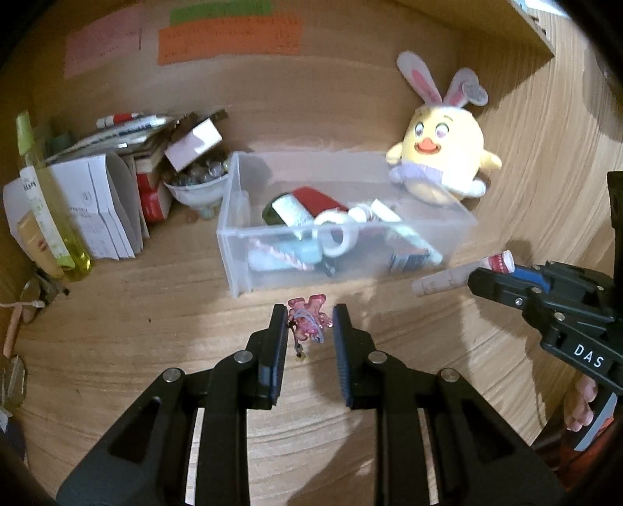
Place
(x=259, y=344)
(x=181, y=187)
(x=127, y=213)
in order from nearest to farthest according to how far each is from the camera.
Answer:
1. (x=259, y=344)
2. (x=127, y=213)
3. (x=181, y=187)

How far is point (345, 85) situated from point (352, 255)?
0.959 ft

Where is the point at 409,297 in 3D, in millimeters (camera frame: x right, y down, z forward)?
(102, 48, 230)

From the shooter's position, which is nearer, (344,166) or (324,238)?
(324,238)

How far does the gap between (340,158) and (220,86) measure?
0.207 metres

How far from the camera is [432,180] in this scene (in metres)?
0.291

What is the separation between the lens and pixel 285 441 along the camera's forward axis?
0.411ft

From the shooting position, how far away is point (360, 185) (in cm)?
33.8

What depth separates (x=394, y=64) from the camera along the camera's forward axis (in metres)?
0.300

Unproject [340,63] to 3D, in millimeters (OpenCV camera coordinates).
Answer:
(46, -294, 288)

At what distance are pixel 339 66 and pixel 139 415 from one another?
430 mm

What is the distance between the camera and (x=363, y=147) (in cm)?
40.5

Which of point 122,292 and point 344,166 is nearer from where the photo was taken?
point 122,292

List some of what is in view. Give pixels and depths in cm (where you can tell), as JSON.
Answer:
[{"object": "yellow plush chick", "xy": [444, 156], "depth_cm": 29.9}, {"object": "white tube", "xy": [444, 280], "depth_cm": 15.7}, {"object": "small pink charm", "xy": [310, 323], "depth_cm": 12.5}, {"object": "yellow-green bottle", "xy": [51, 218]}, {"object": "clear plastic bin", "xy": [234, 257]}]

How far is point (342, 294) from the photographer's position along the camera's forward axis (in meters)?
0.228

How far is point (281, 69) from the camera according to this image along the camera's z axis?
276 millimetres

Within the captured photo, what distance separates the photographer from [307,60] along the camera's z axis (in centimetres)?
27.3

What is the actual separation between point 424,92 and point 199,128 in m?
0.368
